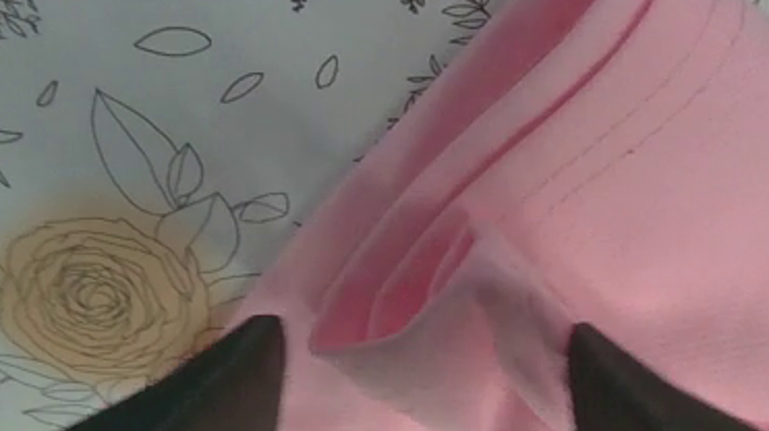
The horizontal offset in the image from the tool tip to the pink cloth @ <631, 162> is 3.8 cm right.
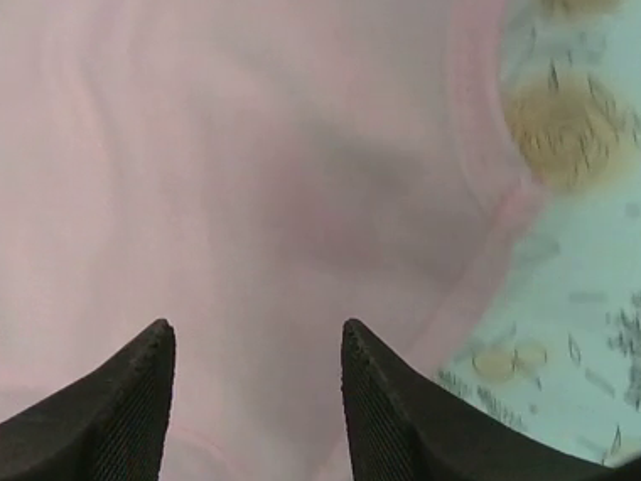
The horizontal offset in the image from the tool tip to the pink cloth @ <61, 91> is 6.2 cm left.
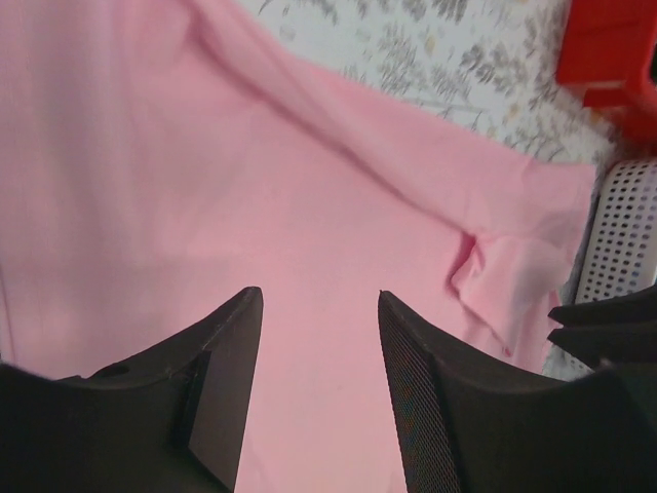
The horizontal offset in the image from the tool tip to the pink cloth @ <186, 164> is 6.4 cm left.
